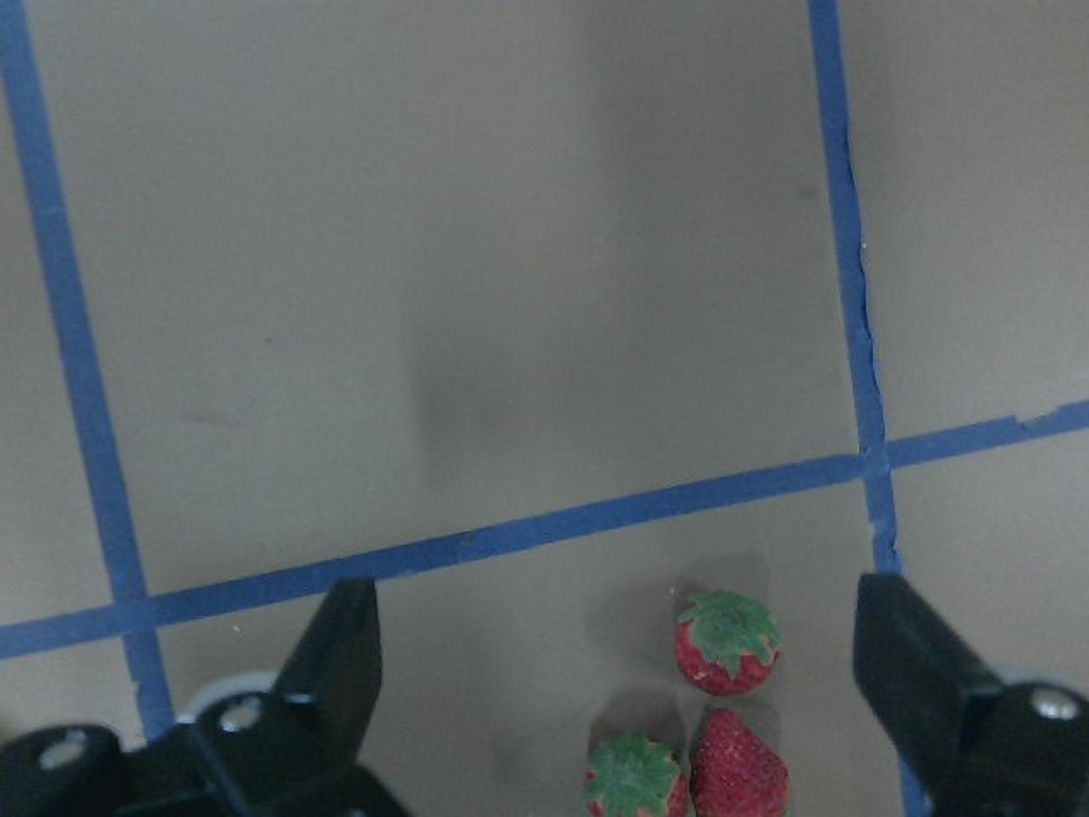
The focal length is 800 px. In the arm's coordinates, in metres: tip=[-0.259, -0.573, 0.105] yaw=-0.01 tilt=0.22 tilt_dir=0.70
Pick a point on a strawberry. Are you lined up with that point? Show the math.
Strawberry: at (727, 634)
Where the gripper would land: (551, 510)
Gap right in the picture ≈ 0.049 m
Gap up in the picture ≈ -0.035 m
Picture right, in the arm's axes = (cos(yaw), sin(yaw)) = (cos(-0.01), sin(-0.01)) = (1.000, -0.010)
Picture up, in the arm's axes = (-sin(yaw), cos(yaw)) = (0.010, 1.000)
Move = gap right * picture right + gap up * picture up = 0.049 * (1.000, -0.010) + (-0.035) * (0.010, 1.000) = (0.049, -0.035) m
Goal = tip + move = (-0.259, -0.573) + (0.049, -0.035) = (-0.210, -0.608) m
Length of the move = sqrt(0.049^2 + (-0.035)^2) = 0.060 m
Lined up (within 0.02 m)? 0.060 >= 0.02, so no
